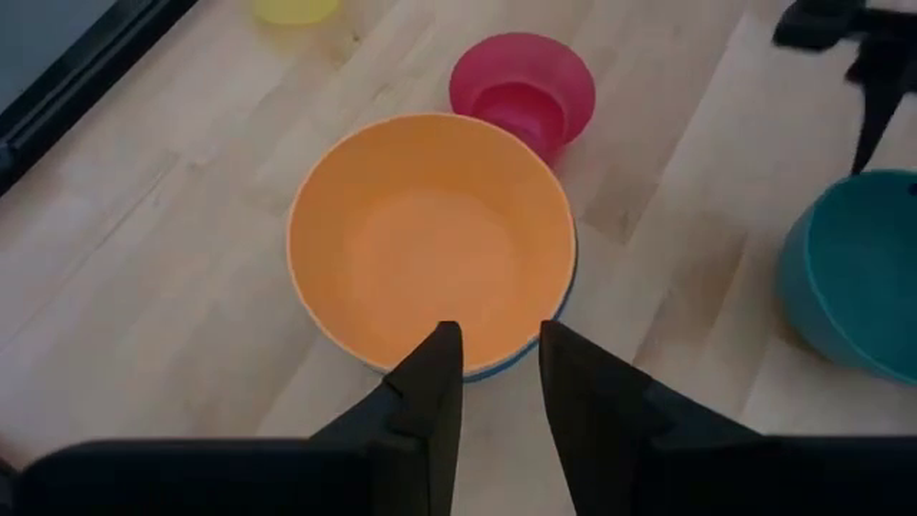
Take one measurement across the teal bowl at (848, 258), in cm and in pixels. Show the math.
Real span ≈ 13.0 cm
Edge pixels: (846, 179), (846, 364)
Apparent span = 364 - 179 = 185 px
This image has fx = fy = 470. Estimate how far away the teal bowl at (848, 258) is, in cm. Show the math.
Distance from the camera = focal length * real span / apparent span = 470 * 13.0 / 185 = 33.0 cm
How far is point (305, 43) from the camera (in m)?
0.447
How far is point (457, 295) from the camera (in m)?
0.309
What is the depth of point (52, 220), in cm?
38.5
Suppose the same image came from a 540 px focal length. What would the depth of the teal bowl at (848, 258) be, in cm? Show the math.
Distance from the camera = focal length * real span / apparent span = 540 * 13.0 / 185 = 37.9 cm
